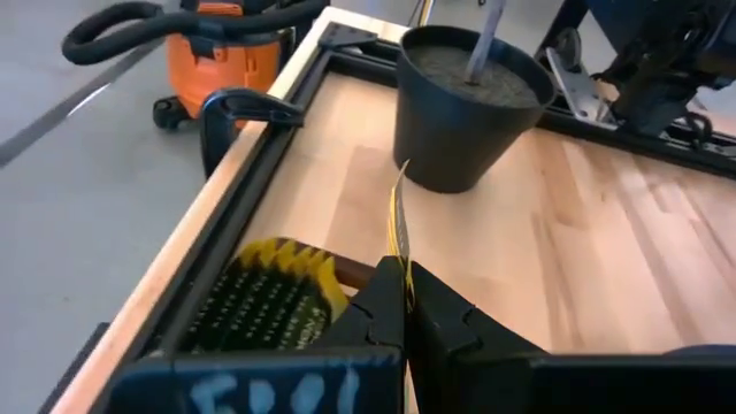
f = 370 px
For the point at (457, 128) versus the point at (108, 87), closer to the camera is the point at (457, 128).
For the point at (227, 258) versus the point at (691, 337), closer to the camera is the point at (227, 258).
For the point at (68, 255) versus the point at (232, 189), closer to the camera is the point at (232, 189).
The point at (193, 223) appears at a camera distance of 23 centimetres.
Measured in 3D, the distance from the point at (457, 128) to the point at (193, 223) is 18 centimetres.
